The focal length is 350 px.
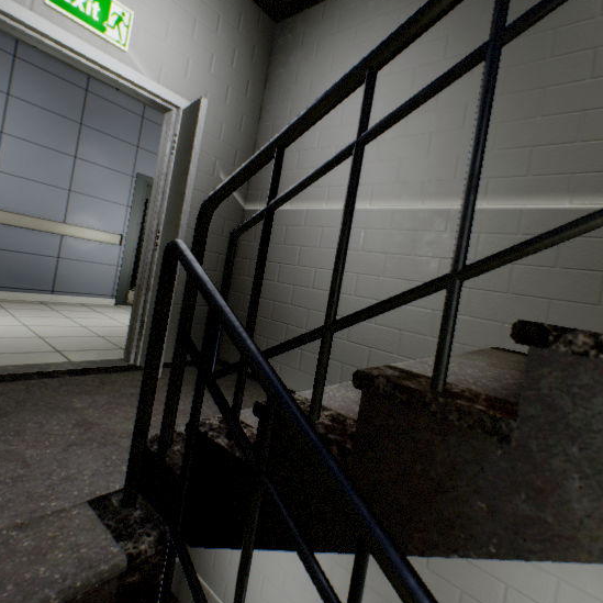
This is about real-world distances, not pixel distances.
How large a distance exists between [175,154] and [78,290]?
3.66m

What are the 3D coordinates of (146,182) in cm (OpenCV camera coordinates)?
(-257, -200, 586)

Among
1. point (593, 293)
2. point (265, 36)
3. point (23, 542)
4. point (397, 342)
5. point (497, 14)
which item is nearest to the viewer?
point (497, 14)

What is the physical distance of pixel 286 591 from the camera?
111 inches

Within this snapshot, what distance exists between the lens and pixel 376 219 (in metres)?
2.49

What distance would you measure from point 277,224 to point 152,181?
3831 millimetres

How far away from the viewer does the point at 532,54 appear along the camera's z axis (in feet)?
6.23

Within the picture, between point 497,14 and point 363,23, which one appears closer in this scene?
point 497,14

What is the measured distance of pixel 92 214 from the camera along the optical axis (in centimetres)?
538

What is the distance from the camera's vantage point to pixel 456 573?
2.04m

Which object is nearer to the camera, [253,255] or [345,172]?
[345,172]

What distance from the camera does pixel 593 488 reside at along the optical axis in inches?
21.1

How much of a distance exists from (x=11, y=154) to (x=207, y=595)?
218 inches

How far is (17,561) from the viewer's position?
3.36 feet

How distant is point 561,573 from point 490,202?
1.92 metres

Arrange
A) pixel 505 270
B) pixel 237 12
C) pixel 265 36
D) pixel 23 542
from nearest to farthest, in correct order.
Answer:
pixel 23 542, pixel 505 270, pixel 237 12, pixel 265 36

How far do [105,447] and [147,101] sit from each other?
254 cm

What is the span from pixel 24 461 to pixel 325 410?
4.17 feet

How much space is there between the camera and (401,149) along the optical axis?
2.39m

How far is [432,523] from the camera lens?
2.25 feet

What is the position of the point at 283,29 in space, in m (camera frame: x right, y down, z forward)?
(-0.16, -2.64, 3.26)

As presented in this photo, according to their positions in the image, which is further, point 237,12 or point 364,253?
point 237,12

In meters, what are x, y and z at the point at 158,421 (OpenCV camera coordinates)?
(-0.77, 0.64, 1.98)
